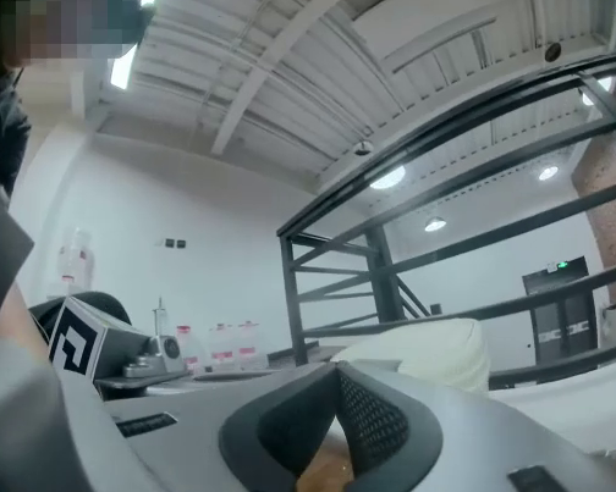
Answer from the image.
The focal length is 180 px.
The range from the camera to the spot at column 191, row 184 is 244.0 cm.
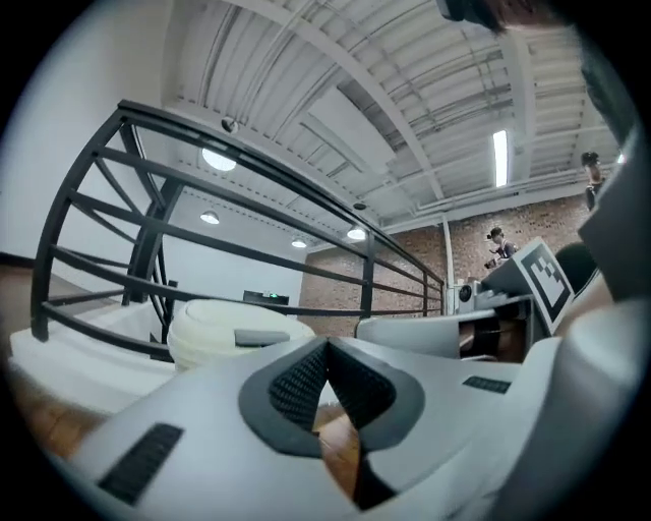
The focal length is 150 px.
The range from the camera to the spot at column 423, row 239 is 377.4 cm.
